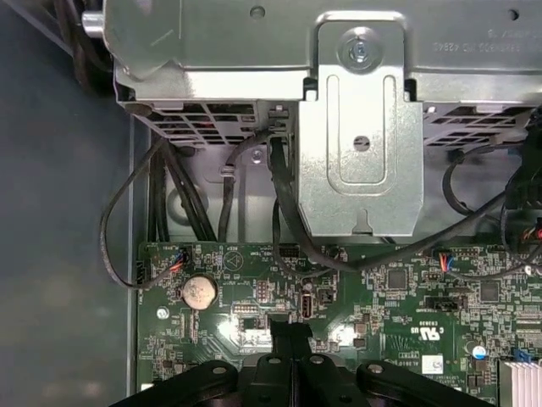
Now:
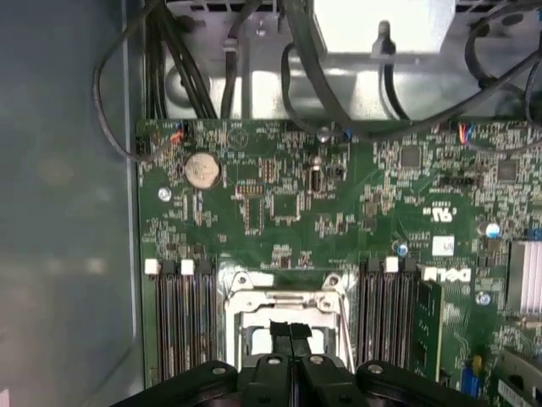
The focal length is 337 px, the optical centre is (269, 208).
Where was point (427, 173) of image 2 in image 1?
[413, 293]
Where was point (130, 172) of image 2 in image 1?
[131, 294]
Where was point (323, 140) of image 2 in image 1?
[313, 263]
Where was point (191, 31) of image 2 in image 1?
[193, 155]
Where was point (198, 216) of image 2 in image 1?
[194, 334]
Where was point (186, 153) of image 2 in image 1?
[185, 275]
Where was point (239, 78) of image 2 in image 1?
[235, 199]
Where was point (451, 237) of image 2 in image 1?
[440, 356]
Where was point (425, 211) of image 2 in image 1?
[413, 330]
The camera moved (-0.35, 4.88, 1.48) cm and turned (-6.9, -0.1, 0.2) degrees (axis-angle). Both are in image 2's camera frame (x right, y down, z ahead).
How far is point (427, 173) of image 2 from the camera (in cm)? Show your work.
Same point in image 1: (413, 293)
Lens distortion: small
With the camera's turn undone = (413, 293) rotated by (6.9, 0.1, -0.2) degrees = (411, 250)
Parallax in y = 250 - 173 = 77 px
Pixels from centre = 250 - 208 = 42 px
Depth = (focal length * move down - pixels from centre * move ahead) / parallax = (337 * 4.88 - 42 * 1.48) / 77 = (1644.56 - 62.16) / 77 = 1582.4 / 77 = 20.6 cm
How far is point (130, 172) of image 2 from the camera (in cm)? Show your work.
Same point in image 1: (131, 294)
Lens distortion: small
With the camera's turn undone = (131, 294) rotated by (6.9, 0.1, -0.2) degrees = (135, 252)
Parallax in y = 252 - 172 = 80 px
Pixels from centre = 252 - 208 = 44 px
Depth = (focal length * move down - pixels from centre * move ahead) / parallax = (337 * 4.88 - 44 * 1.48) / 80 = (1644.56 - 65.12) / 80 = 1579.44 / 80 = 19.7 cm
